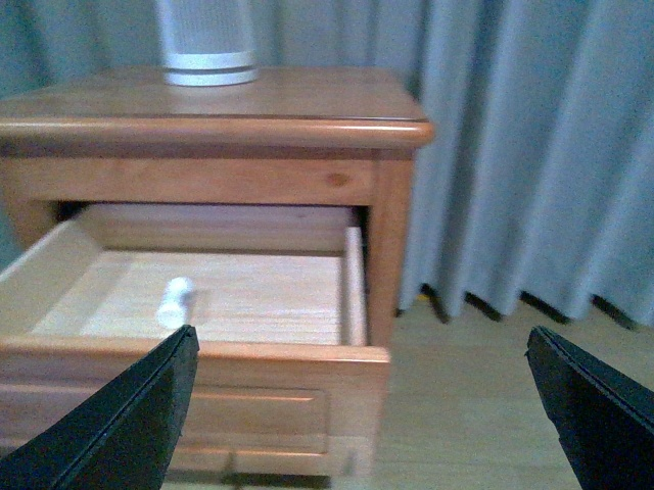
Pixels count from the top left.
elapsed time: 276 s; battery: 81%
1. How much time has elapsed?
276 seconds
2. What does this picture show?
A brown wooden cabinet with an open drawer holding a small white object, a white cylindrical item on top, a blue-grey curtain behind it, and two black gripper fingers in the foreground.
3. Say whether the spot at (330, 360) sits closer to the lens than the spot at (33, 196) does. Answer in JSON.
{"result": true}
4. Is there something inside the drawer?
Yes, there is a small white object in the drawer.
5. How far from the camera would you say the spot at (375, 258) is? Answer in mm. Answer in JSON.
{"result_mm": 471}
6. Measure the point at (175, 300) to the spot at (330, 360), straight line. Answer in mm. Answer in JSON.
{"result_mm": 234}
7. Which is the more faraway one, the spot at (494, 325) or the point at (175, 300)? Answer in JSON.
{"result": "spot at (494, 325)"}
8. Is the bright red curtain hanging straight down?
The curtain is blue-grey, not red.
